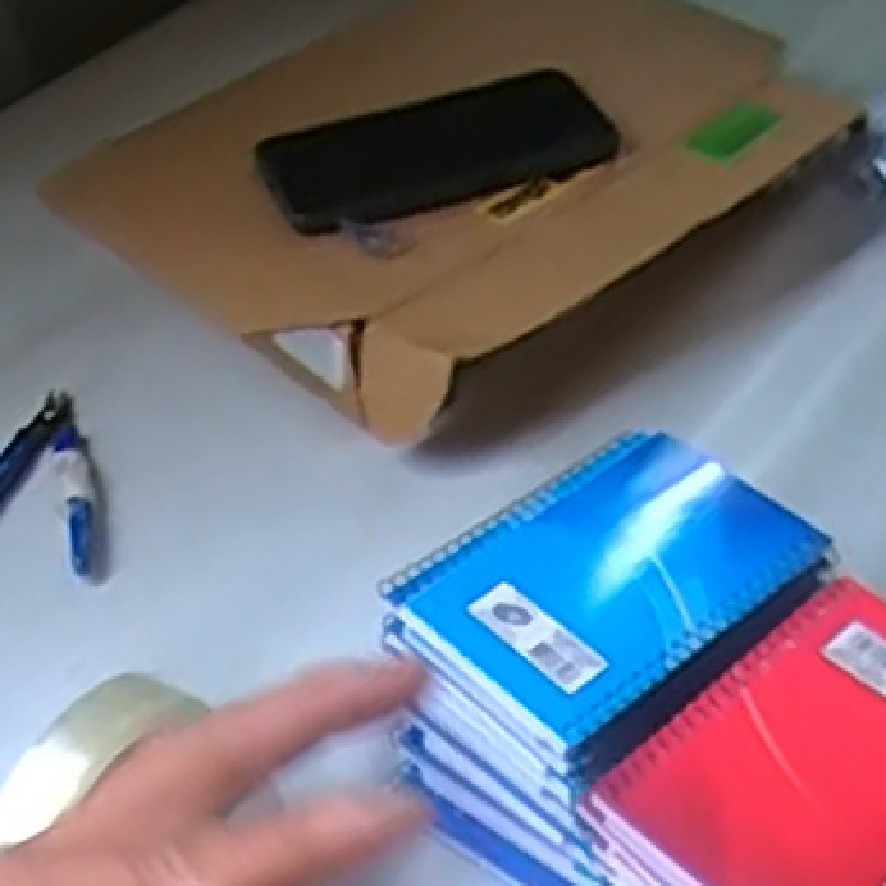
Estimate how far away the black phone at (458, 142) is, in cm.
75.2
